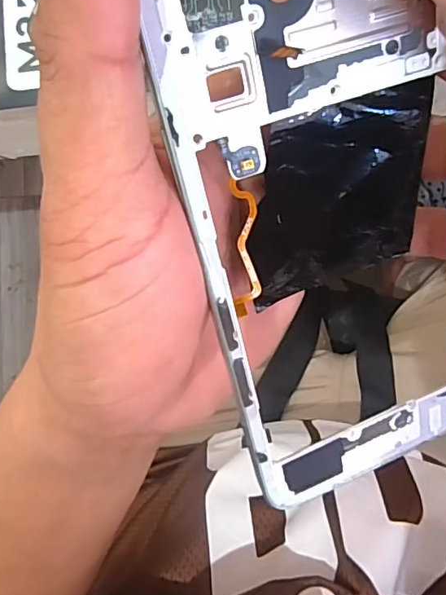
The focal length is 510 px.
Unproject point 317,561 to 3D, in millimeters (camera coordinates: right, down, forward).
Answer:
(48, 133, 284)

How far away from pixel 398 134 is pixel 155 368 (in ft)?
0.276

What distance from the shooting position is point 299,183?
0.419 ft

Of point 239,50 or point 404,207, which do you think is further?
point 404,207

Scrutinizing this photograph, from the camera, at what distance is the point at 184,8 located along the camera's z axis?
0.304ft

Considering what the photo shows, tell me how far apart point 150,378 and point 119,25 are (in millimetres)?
78

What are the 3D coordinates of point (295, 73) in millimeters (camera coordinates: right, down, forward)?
(16, -49, 105)

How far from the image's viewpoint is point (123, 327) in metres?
0.110

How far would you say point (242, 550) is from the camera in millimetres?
306

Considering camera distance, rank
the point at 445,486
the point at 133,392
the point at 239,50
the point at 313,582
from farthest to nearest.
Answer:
the point at 445,486
the point at 313,582
the point at 133,392
the point at 239,50

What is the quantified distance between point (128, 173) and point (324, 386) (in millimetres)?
389

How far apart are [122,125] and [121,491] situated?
0.148m

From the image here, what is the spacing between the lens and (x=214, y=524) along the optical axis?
315mm

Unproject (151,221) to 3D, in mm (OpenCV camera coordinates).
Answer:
(-15, -16, 104)

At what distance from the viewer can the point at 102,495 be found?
0.629 ft

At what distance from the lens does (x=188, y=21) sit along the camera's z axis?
0.094 metres

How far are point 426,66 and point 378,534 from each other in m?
0.244

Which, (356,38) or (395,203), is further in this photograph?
(395,203)

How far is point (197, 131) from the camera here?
0.346ft

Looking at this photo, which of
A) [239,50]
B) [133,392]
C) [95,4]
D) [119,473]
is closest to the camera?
[95,4]

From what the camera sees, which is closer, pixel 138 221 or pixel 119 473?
pixel 138 221

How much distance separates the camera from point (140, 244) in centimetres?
10.3

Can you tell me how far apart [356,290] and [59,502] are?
0.485m
